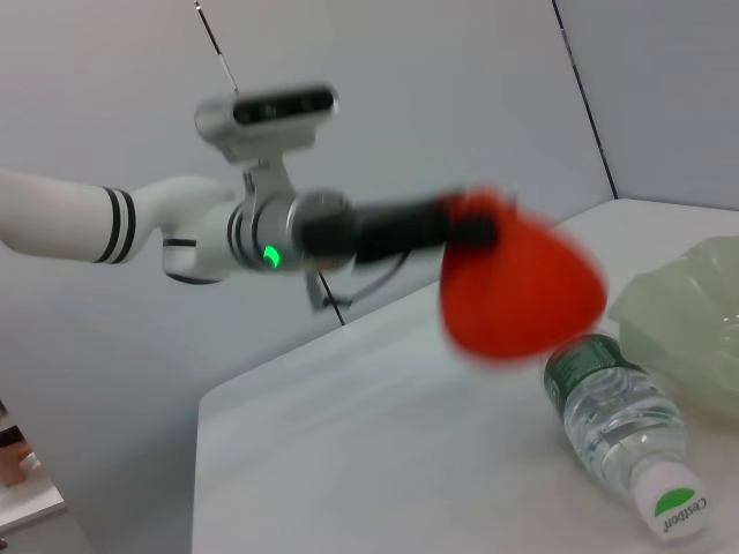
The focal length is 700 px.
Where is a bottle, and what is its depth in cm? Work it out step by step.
Pixel: (618, 428)
Edges: (584, 467), (678, 411)
Apparent span = √((678 − 584)² + (467 − 411)²) = 109 px
Actual span ≈ 5.8 cm
Distance from the camera = focal length × actual span / apparent span = 700 × 5.8 / 109 = 37.2 cm
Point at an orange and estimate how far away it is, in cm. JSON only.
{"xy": [520, 289], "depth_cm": 37.5}
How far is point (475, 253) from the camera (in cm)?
39.4
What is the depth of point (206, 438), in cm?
70.3
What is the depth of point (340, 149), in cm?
82.1
